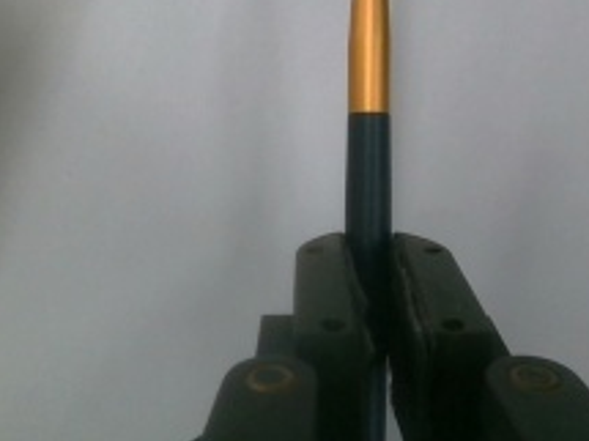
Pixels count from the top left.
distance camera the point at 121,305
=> 0.129 metres.
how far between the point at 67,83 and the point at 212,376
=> 0.072 metres.
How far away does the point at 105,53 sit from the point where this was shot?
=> 0.135 metres.
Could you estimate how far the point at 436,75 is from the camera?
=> 0.137 metres.
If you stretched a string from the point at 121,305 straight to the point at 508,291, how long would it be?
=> 0.085 metres.
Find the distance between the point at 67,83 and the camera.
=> 0.134 metres.
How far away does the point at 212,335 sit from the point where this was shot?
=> 0.128 metres.
